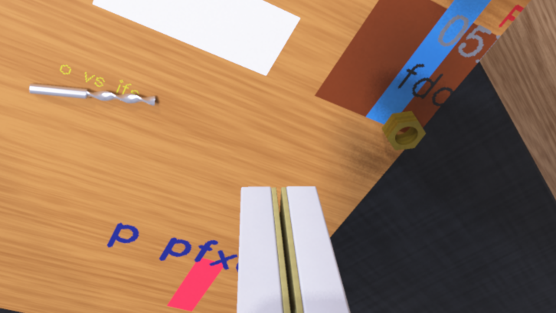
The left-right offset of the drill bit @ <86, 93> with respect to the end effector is 8.5 cm left.
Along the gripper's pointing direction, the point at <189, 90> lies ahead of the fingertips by 14.2 cm.
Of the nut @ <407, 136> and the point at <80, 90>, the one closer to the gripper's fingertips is the point at <80, 90>.
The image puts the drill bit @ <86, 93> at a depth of 25.1 cm.
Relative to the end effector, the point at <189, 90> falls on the left.
